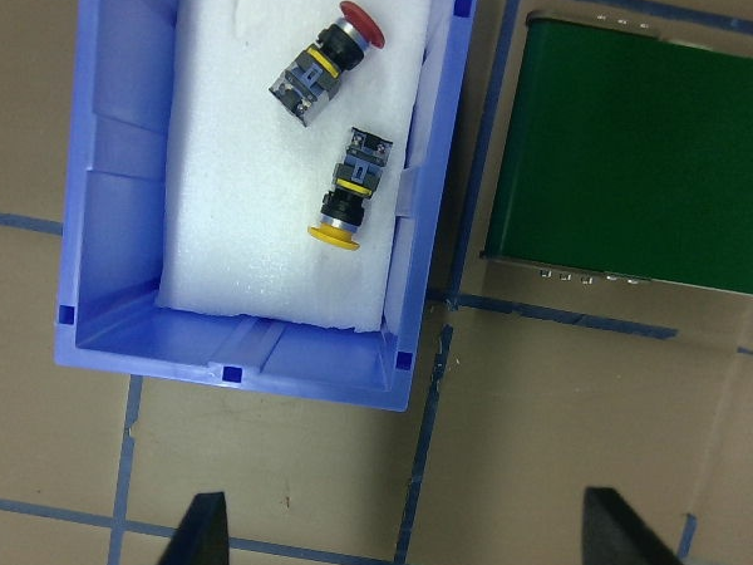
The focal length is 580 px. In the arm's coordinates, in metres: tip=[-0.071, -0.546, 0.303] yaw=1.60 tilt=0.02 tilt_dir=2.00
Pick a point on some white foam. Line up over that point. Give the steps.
White foam: pixel (249, 172)
Spot straight below the gripper: (367, 332)
Offset right in the picture ≈ -0.084 m
Offset up in the picture ≈ 0.119 m
Picture right, in the arm's axes = (cos(yaw), sin(yaw)) = (cos(1.60), sin(1.60)) = (-0.029, 1.000)
Picture up, in the arm's axes = (-sin(yaw), cos(yaw)) = (-1.000, -0.029)
Move = offset right × picture right + offset up × picture up = -0.084 × (-0.029, 1.000) + 0.119 × (-1.000, -0.029) = (-0.117, -0.087) m
Goal = tip + move = (-0.071, -0.546) + (-0.117, -0.087) = (-0.188, -0.633) m
Distance to move = √((-0.117)² + (-0.087)²) = 0.146 m
Lined up before moving (within 0.02 m)? 0.146 ≥ 0.02, so no
